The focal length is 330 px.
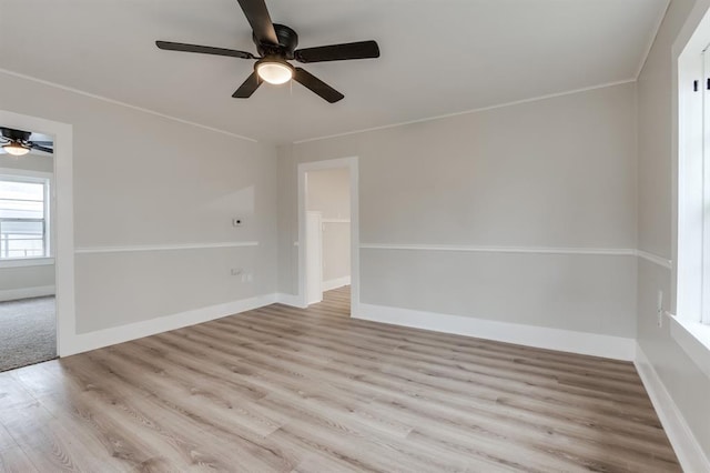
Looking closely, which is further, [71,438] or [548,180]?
[548,180]

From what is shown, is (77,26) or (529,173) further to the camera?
(529,173)

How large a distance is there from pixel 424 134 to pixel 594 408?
9.84 ft

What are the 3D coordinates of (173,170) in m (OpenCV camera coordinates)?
(-2.16, -0.79, 3.89)

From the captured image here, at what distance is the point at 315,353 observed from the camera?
3150 mm

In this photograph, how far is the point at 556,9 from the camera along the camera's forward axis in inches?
76.4

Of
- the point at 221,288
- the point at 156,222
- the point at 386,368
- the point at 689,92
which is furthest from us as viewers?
the point at 221,288

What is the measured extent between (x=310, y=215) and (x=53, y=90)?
312cm

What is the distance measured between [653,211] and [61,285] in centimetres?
489

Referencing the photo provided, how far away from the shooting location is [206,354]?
10.2 feet

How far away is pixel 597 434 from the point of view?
1874mm

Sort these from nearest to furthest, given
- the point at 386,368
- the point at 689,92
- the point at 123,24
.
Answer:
the point at 689,92, the point at 123,24, the point at 386,368

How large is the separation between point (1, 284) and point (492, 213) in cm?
768

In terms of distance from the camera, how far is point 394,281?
412 centimetres

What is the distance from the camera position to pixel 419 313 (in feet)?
12.9

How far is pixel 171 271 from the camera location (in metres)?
3.89

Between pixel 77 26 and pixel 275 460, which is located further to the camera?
pixel 77 26

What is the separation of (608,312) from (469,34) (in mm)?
2655

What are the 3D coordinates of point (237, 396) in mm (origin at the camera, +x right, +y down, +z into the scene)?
(-832, 1139, 2320)

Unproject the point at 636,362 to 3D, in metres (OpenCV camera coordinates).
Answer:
(2.39, 1.07, 2.77)

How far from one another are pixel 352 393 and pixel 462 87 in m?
2.77

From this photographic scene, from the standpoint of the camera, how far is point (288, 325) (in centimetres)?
404

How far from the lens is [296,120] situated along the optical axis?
12.8 feet
